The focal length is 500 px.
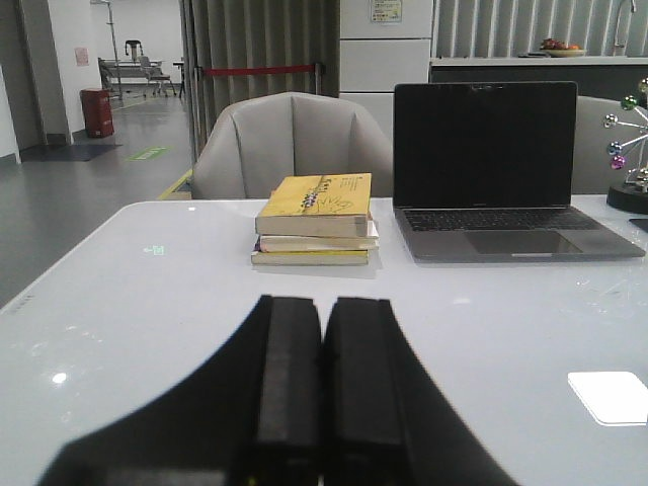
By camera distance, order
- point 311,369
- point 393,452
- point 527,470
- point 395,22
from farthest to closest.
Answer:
point 395,22
point 527,470
point 311,369
point 393,452

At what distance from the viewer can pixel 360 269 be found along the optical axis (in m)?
0.636

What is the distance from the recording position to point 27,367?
0.455m

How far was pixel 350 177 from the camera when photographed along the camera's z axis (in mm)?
808

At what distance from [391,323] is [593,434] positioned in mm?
344

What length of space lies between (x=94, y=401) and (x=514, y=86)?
2.401ft

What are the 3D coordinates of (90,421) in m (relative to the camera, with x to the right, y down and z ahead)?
(-0.181, 0.155, 0.386)

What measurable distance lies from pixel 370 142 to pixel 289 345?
109.3cm

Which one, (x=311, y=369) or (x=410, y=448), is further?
(x=311, y=369)

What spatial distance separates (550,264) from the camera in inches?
25.30

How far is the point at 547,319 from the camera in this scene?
20.36 inches

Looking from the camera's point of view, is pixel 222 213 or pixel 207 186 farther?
pixel 207 186

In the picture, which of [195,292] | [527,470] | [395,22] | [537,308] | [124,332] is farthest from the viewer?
[395,22]

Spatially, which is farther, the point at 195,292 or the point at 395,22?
the point at 395,22

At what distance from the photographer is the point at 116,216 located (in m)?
0.848

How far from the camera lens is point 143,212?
2.855 feet

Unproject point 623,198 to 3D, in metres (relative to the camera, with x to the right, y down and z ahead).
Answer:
(0.508, -0.037, 0.852)

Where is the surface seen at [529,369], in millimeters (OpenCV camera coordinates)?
(179, 130, 439)

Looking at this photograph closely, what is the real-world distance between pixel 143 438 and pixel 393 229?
724 mm

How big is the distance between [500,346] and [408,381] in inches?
16.71

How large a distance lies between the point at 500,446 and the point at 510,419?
0.099 ft

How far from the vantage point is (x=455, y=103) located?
0.809 metres

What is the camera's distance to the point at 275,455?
0.230 feet
